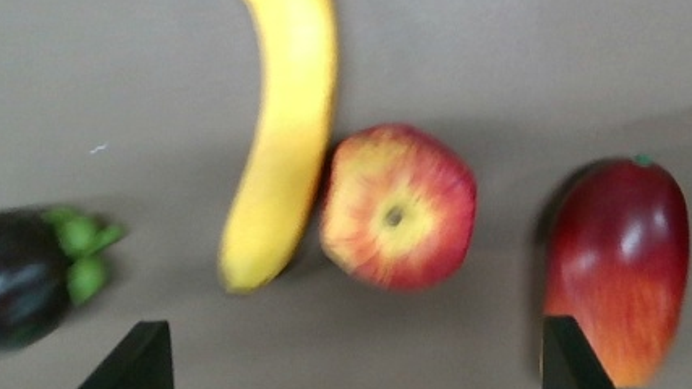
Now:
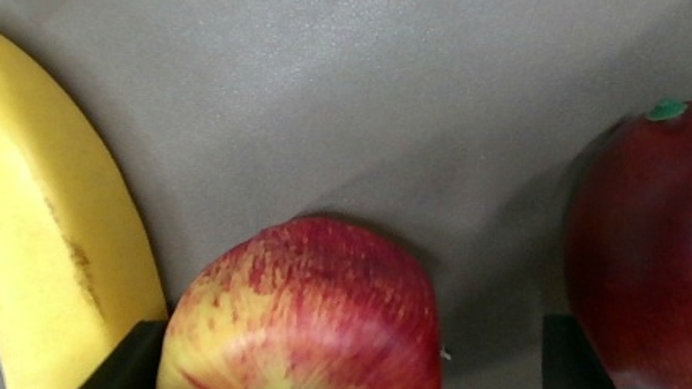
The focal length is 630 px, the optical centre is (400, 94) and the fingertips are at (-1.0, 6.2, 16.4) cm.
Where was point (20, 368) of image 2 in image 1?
[275, 137]
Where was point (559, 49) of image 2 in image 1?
[595, 107]
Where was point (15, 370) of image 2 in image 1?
[269, 138]
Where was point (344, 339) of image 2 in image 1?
[438, 173]
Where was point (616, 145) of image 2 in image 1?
[609, 165]
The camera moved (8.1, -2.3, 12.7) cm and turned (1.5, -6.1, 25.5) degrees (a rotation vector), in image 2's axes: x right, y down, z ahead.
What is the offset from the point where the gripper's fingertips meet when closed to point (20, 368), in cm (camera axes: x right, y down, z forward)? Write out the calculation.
In image 1: (275, 137)
Lens distortion: small
Without the rotation = (275, 137) rotated by (-1.5, 6.1, -25.5) degrees = (375, 187)
Shift in x = 375 - 20 = 355 px
Pixels from centre = 375 - 400 = -25 px
Depth = (focal length * move right - pixels from centre * move ahead) / shift = (630 * 8.1 - (-25) * 12.7) / 355 = (5103 - (-317.5)) / 355 = 5420.5 / 355 = 15.3 cm
Right of the camera = (x - centre x) * depth / focal length = (20 - 400) * 15.3 / 630 = -9.2 cm
Down from the camera = (y - centre y) * depth / focal length = (368 - 94) * 15.3 / 630 = 6.7 cm
From the fingertips = (right, down, depth) - fingertips = (-9.2, 6.7, 15.3) - (-1.0, 6.2, 16.4) = (-8.2, 0.5, -1.1) cm
If I closed now, would that point be between the fingertips? no
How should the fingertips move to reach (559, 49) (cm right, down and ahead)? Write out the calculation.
In image 1: (595, 107)
Lens distortion: small
Without the rotation = (595, 107) rotated by (-1.5, 6.1, -25.5) degrees = (658, 20)
Shift in x = 658 - 559 = 99 px
Pixels from centre = 658 - 400 = 258 px
Depth = (focal length * move right - pixels from centre * move ahead) / shift = (630 * 8.1 - 258 * 12.7) / 99 = (5103 - 3276.6) / 99 = 1826.4 / 99 = 18.4 cm
Right of the camera = (x - centre x) * depth / focal length = (559 - 400) * 18.4 / 630 = 4.6 cm
Down from the camera = (y - centre y) * depth / focal length = (49 - 94) * 18.4 / 630 = -1.3 cm
From the fingertips = (right, down, depth) - fingertips = (4.6, -1.3, 18.4) - (-1.0, 6.2, 16.4) = (5.6, -7.5, 2.0) cm
If I closed now, would that point be between the fingertips? no
